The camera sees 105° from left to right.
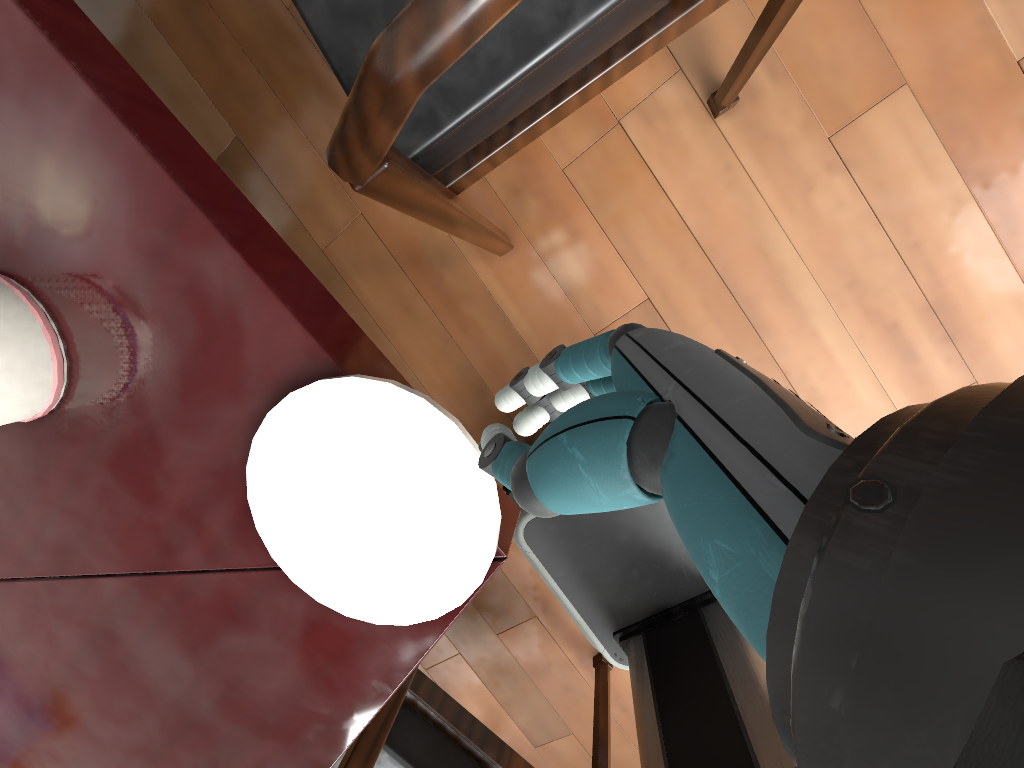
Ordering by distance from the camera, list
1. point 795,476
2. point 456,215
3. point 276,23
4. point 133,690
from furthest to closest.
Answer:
point 276,23 > point 456,215 > point 133,690 > point 795,476

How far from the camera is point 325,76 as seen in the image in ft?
2.906

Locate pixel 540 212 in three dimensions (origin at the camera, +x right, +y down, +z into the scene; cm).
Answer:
(6.3, -37.7, 86.9)

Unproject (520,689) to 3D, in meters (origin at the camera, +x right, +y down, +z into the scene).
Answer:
(0.025, 0.902, 1.165)

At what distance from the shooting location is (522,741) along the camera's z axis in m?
1.207

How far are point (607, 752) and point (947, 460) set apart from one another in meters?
1.137

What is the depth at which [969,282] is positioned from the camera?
2.494 feet

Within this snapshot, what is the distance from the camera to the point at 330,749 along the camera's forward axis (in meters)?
0.246

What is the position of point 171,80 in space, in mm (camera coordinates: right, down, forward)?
(-819, -730, 950)

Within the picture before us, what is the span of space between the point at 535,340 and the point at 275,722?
2.559 ft

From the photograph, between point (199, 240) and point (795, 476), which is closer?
point (795, 476)

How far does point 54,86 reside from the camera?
0.181m

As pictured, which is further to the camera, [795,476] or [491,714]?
[491,714]

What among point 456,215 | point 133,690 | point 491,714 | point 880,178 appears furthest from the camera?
point 491,714

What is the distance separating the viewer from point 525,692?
116.4 cm

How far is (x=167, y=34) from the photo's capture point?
0.928m

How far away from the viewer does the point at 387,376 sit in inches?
8.51

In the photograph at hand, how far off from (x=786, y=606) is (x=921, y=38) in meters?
1.142

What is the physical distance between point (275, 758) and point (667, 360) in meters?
0.356

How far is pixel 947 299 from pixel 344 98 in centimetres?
132.4

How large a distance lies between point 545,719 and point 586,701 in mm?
149

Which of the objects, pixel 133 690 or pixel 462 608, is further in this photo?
pixel 133 690

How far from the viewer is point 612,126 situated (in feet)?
2.655
